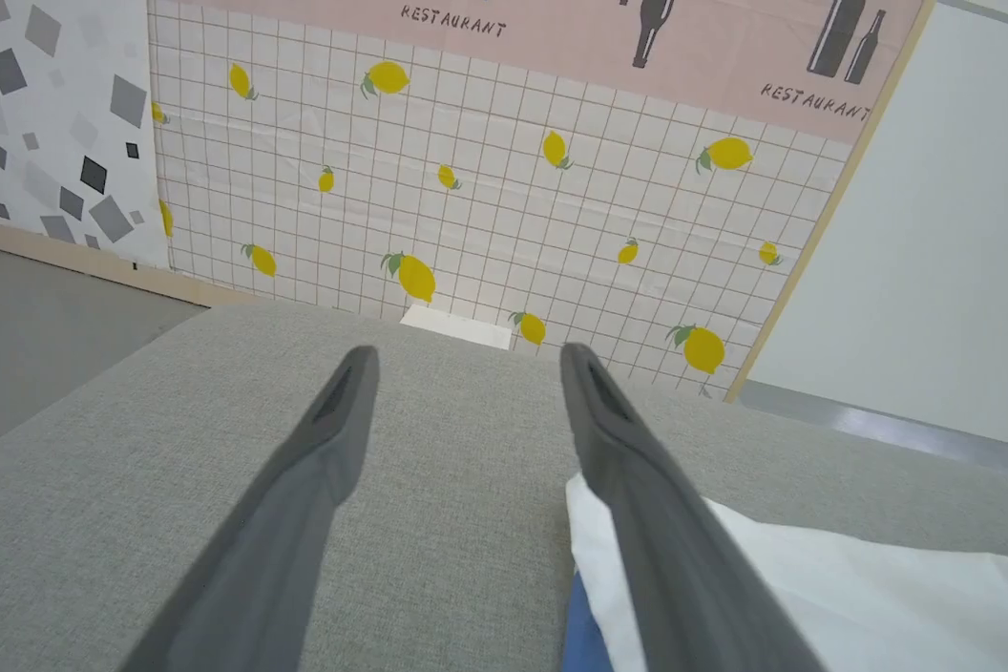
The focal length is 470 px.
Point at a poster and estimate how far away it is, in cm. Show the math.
Pixel: (548, 168)
Endpoints: (164, 199), (827, 199)
Apparent span = 827 - 164 = 663 px
Physical span ≈ 130.2 cm
Distance from the camera = focal length × physical span / apparent span = 470 × 130.2 / 663 = 92.3 cm
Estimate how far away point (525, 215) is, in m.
0.897
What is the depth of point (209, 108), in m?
0.920
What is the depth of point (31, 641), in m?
0.180
